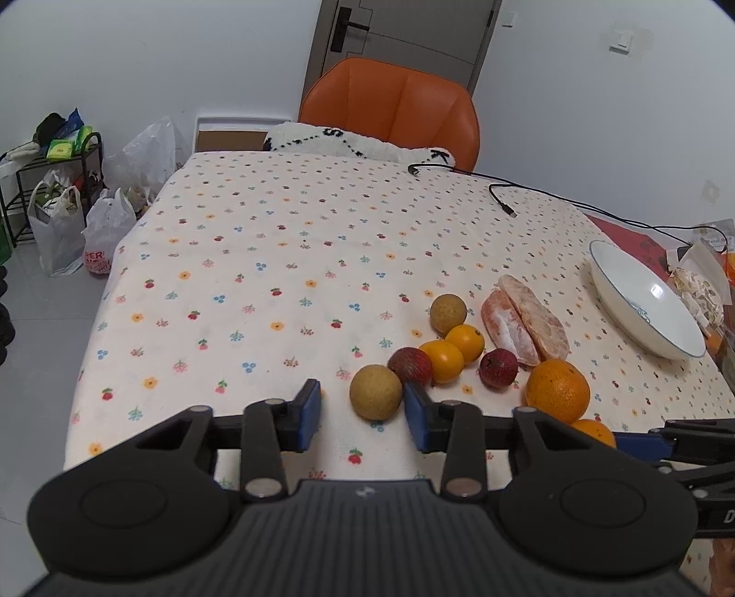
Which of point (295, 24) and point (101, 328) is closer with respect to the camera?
point (101, 328)

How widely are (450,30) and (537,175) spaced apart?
2.919 ft

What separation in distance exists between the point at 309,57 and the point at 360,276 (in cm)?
151.6

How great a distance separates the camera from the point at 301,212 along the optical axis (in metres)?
0.311

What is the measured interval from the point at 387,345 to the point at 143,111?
5.563ft

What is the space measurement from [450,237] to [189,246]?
0.245 metres

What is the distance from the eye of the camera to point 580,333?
0.881ft

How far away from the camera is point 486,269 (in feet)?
1.006

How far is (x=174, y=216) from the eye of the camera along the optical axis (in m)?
0.263

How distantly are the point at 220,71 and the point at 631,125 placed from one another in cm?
166.1

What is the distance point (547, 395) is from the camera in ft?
0.560

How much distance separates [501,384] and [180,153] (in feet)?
4.998

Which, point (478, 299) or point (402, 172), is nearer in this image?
point (478, 299)

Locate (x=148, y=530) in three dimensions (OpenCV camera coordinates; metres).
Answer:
(-0.038, 0.039, 0.041)

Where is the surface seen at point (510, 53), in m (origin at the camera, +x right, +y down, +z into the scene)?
(0.705, -1.232, 1.215)

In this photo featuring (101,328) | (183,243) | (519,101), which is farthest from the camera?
(519,101)

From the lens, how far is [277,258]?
9.75 inches

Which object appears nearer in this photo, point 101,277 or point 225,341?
point 225,341

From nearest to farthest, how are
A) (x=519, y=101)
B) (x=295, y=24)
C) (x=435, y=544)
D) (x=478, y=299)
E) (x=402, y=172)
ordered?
(x=435, y=544) → (x=478, y=299) → (x=402, y=172) → (x=295, y=24) → (x=519, y=101)

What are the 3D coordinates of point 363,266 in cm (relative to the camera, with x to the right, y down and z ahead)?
(-0.2, -3.2, 26.6)

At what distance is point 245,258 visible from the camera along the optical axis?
0.239 metres

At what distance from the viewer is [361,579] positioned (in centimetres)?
3.8

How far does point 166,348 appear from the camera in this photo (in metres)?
0.167
